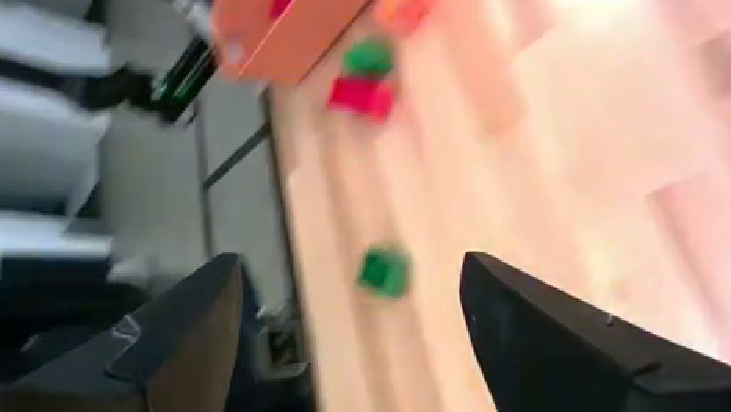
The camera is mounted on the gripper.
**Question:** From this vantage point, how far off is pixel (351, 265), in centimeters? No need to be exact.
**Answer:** 47 cm

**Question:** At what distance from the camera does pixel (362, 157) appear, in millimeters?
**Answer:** 475 mm

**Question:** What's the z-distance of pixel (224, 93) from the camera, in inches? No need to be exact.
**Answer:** 100 in

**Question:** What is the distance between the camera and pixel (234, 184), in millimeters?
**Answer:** 2321 mm

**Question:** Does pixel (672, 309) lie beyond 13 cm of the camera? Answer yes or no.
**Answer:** Yes

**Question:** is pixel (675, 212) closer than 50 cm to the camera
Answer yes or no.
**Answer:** Yes

